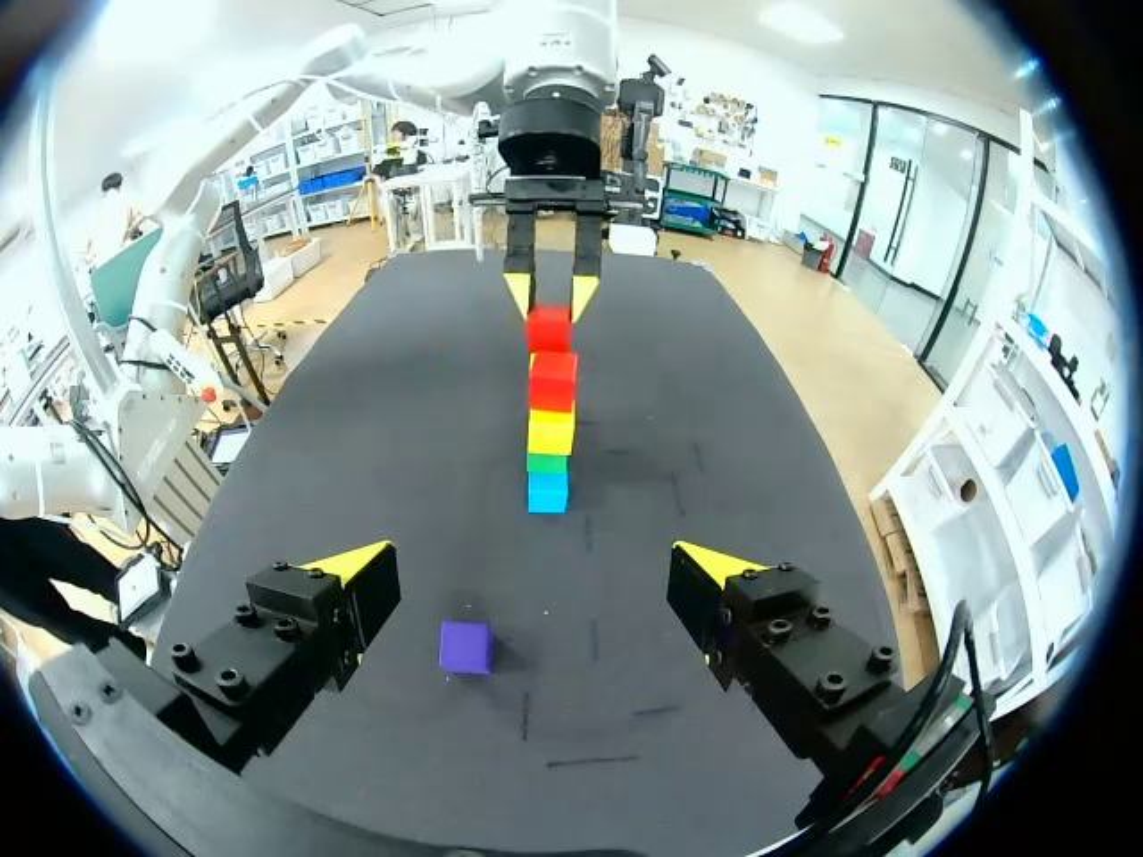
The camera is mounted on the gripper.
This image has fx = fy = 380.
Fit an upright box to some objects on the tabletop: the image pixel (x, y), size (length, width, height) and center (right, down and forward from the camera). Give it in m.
1. blue cube: [549, 493]; [0.032, 0.017, 0.031]; [-0.018, 0.054, 0.297] m

